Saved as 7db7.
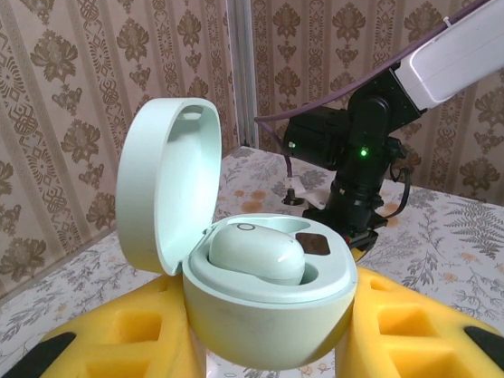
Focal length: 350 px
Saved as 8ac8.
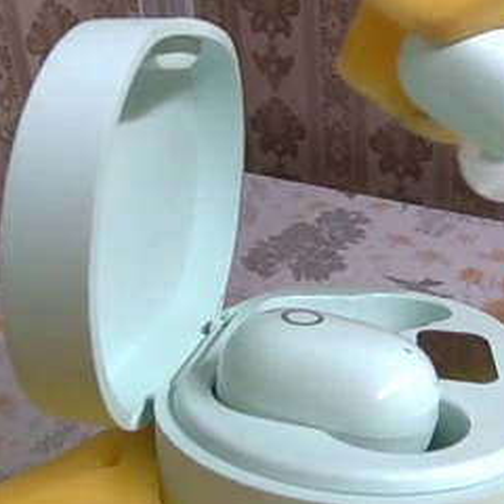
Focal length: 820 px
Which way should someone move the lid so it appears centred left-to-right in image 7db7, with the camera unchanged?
Right.
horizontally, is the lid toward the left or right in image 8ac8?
Left.
